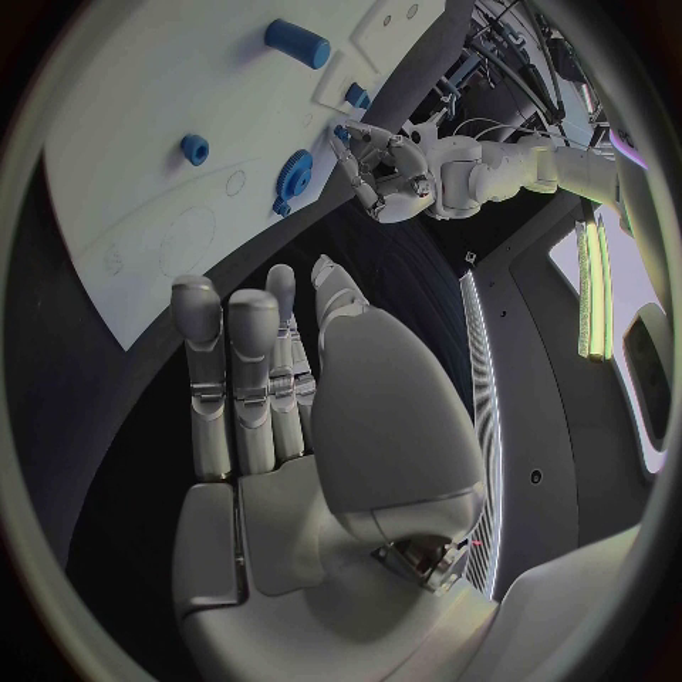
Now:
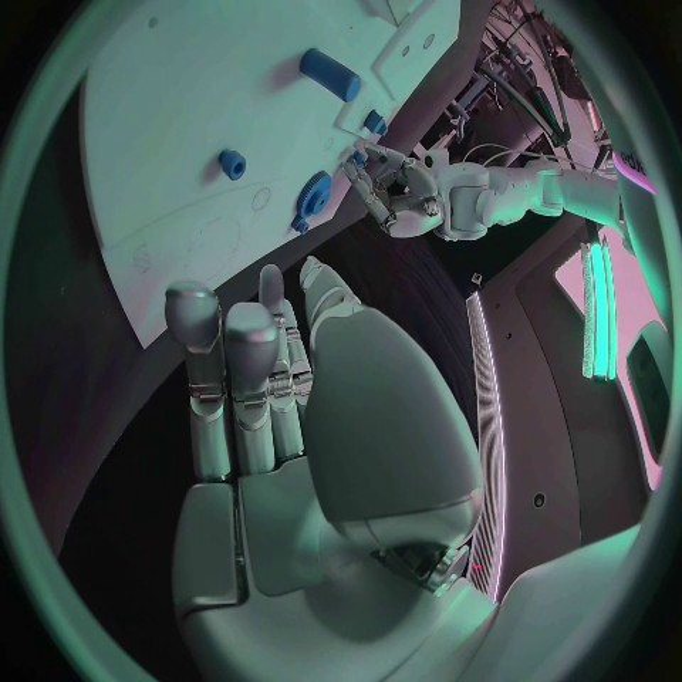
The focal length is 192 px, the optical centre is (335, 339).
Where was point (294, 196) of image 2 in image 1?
[273, 178]
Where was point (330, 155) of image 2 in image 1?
[310, 132]
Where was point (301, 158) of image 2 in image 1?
[277, 137]
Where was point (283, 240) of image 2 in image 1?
[265, 225]
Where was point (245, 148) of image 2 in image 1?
[208, 130]
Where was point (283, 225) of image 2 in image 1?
[263, 209]
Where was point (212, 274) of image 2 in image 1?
[189, 267]
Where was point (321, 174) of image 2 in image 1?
[301, 152]
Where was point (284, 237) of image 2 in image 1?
[266, 222]
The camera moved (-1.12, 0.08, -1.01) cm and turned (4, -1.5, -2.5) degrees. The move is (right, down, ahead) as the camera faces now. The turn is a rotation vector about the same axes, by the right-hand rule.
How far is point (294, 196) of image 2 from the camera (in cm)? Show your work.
In image 1: (273, 178)
Lens distortion: too large to triangulate
Depth: about 21.2 cm
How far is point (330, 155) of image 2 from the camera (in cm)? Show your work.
In image 1: (310, 132)
Lens distortion: too large to triangulate
Depth: about 20.1 cm
